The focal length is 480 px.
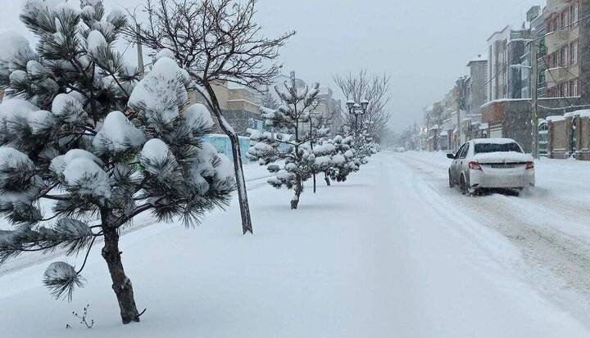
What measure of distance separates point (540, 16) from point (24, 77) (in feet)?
193

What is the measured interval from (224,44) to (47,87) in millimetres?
4748

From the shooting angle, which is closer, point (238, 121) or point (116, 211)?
point (116, 211)

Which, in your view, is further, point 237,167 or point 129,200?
point 237,167

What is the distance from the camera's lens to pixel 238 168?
779cm

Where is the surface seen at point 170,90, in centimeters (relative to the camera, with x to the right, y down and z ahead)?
(-83, -52, 319)

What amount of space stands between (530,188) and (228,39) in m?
10.8

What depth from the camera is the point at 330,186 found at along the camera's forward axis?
1714 centimetres

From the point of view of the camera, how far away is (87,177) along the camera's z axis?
2926mm

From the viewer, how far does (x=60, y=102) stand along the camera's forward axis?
10.5 feet

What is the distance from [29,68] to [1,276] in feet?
13.5

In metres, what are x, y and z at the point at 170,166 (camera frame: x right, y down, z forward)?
(-0.79, -0.02, 3.03)

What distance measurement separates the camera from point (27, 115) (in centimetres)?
315

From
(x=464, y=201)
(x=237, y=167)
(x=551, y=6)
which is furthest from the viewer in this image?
(x=551, y=6)

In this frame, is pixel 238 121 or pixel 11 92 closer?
pixel 11 92

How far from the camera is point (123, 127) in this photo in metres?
3.10

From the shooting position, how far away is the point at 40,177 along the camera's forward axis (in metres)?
3.18

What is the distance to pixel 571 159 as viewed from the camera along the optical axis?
29562 millimetres

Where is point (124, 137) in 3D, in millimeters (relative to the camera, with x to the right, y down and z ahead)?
(-1081, -198, 3061)

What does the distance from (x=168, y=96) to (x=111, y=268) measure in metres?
1.39

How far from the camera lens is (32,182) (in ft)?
10.3

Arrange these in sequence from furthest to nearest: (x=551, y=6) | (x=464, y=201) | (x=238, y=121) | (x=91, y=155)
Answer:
(x=238, y=121), (x=551, y=6), (x=464, y=201), (x=91, y=155)

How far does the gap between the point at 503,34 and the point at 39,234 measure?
70.5 metres
